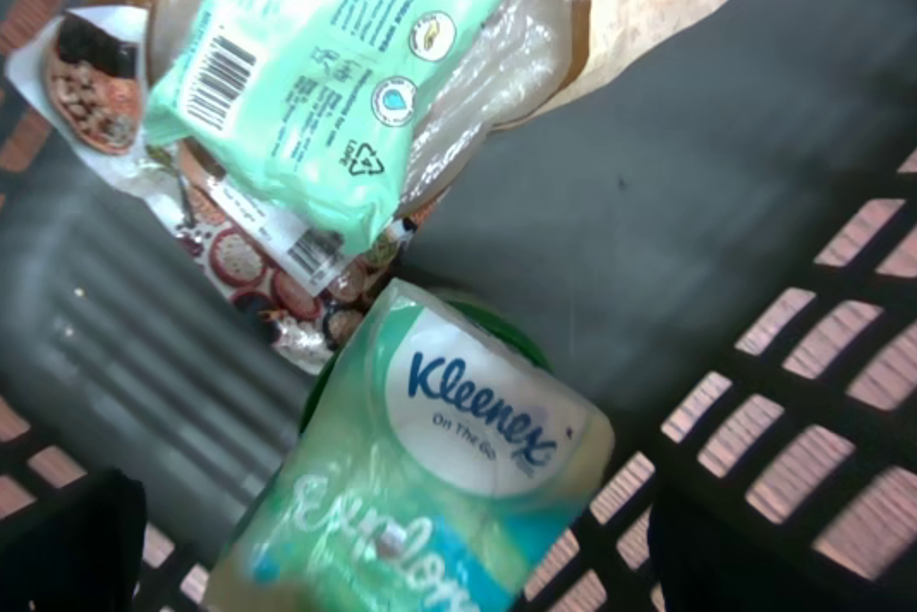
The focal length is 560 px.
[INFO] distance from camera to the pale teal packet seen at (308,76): 156 mm
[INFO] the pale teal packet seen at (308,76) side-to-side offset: Left: 23 mm
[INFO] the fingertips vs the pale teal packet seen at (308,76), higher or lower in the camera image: Lower
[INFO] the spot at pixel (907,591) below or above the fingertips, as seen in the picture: Below
